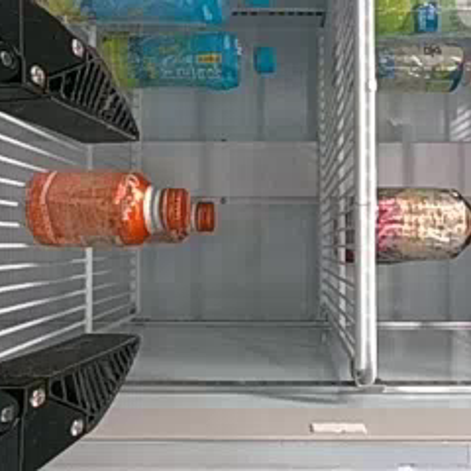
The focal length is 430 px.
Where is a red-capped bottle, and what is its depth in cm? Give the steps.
Position in the image: (424, 224)
Opposite edges: (440, 189), (440, 258)
Span in pixels = 258 - 189 = 69 px
Actual span ≈ 6.0 cm
Depth = focal length · actual span / span in pixels = 430 · 6.0 / 69 = 37.4 cm
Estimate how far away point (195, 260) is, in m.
0.665
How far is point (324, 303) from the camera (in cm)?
63.1
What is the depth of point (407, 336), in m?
0.554
